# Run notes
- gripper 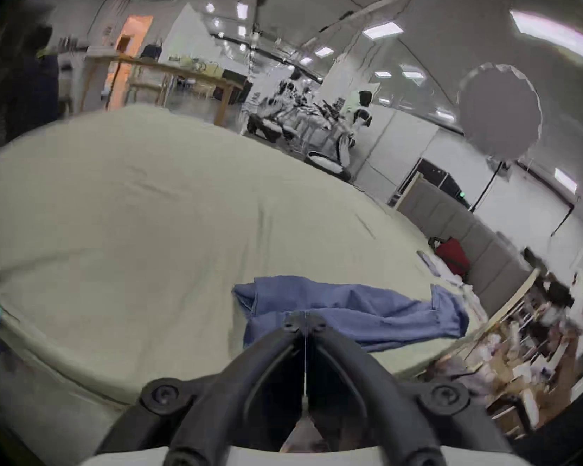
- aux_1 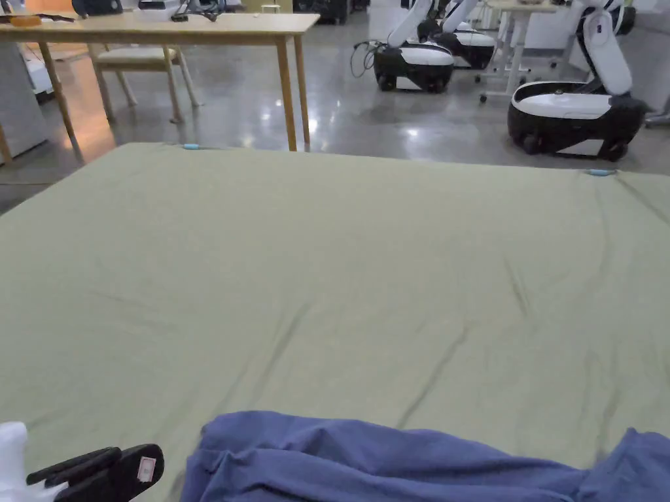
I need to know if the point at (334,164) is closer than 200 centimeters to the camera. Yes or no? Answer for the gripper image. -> no
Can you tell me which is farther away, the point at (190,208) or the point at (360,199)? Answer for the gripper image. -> the point at (360,199)
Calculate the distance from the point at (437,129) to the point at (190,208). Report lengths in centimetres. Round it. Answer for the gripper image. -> 343 centimeters
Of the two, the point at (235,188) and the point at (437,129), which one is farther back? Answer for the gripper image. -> the point at (437,129)
